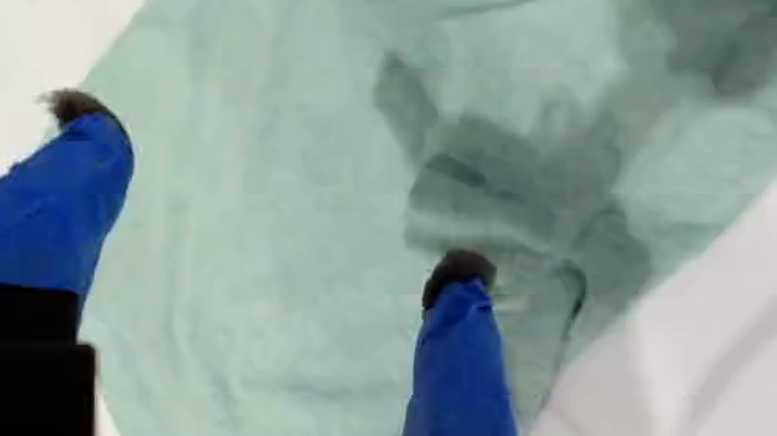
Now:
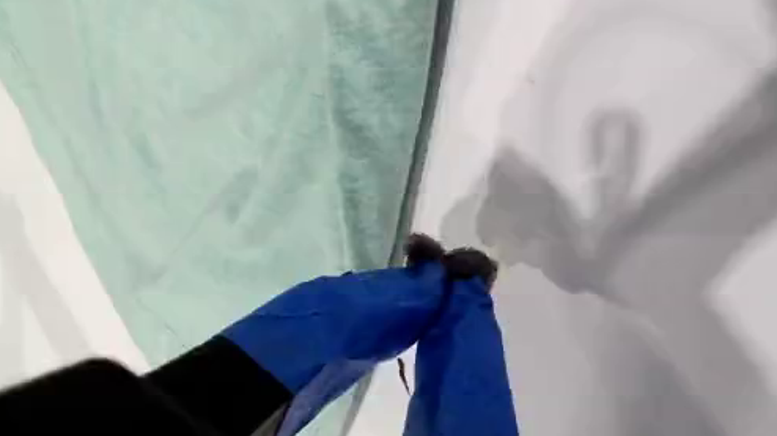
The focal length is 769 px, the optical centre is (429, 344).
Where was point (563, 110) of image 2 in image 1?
out of view
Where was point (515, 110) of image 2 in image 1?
out of view
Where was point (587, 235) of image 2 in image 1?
out of view
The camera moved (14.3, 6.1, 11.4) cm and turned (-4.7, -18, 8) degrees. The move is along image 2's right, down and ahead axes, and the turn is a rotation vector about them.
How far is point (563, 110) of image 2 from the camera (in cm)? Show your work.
In image 1: out of view, so can't triangulate
Estimated depth ≈ 14.2 cm
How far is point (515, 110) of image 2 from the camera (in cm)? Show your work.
In image 1: out of view, so can't triangulate
Estimated depth ≈ 14.9 cm
